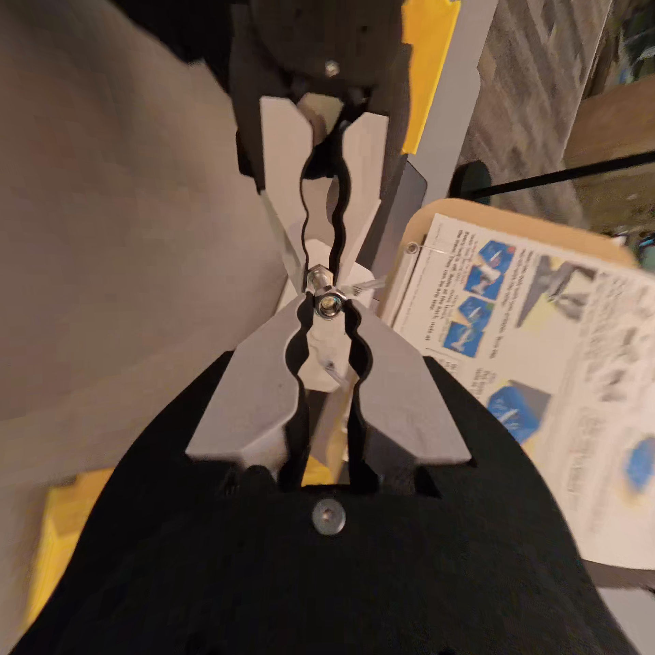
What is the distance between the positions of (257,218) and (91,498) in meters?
0.351

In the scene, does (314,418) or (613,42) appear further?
(613,42)

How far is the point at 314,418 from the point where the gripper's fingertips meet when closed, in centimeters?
37.3

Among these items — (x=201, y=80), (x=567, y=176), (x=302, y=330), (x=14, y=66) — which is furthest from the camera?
(x=567, y=176)

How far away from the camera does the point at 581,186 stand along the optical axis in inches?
107.80

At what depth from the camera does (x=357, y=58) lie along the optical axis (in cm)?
13.3

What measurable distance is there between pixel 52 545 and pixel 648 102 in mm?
3826

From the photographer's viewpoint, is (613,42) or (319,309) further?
(613,42)

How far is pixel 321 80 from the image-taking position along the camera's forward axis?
134 millimetres

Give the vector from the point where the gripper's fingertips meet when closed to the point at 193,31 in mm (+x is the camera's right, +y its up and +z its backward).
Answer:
(-95, 195, -42)

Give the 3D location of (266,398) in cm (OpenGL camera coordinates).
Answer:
(-1.7, -2.0, -7.8)

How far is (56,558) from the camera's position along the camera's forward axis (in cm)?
23.0

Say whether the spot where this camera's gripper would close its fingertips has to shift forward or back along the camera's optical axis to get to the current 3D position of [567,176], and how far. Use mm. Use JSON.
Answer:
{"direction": "forward", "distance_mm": 1207}

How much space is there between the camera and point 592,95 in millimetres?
2516

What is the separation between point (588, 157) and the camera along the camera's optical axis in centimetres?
238.4

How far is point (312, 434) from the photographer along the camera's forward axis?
1.596 feet

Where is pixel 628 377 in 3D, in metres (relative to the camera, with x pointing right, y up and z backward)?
(0.296, -0.049, -0.270)

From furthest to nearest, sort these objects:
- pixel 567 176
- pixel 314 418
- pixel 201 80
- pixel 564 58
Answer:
pixel 564 58 → pixel 567 176 → pixel 314 418 → pixel 201 80

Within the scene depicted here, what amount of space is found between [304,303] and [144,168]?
0.290m

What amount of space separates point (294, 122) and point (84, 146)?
253mm

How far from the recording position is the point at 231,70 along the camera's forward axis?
0.126 m

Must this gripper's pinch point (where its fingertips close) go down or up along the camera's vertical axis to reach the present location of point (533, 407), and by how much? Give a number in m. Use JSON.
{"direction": "down", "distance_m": 0.094}

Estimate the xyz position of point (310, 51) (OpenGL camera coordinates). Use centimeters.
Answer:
(-0.8, 12.8, -12.7)

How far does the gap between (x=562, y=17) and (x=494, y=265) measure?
10.927ft

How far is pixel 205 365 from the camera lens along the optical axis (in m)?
0.358

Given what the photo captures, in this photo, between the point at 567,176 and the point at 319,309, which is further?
the point at 567,176

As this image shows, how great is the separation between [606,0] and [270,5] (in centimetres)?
444.0
